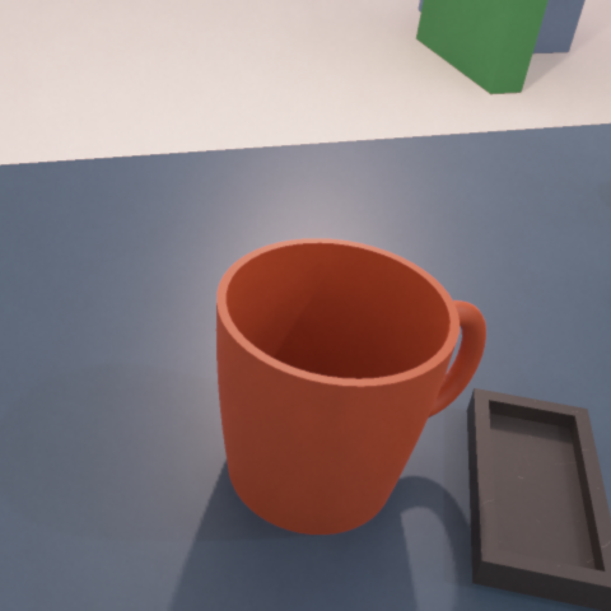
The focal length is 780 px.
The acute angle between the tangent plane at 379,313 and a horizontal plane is 86°.
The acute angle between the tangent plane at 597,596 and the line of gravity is 0°.
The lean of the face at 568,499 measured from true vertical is 90°.
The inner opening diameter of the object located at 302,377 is 3 in.
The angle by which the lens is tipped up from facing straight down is 54°.
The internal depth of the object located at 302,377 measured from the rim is 3 in.
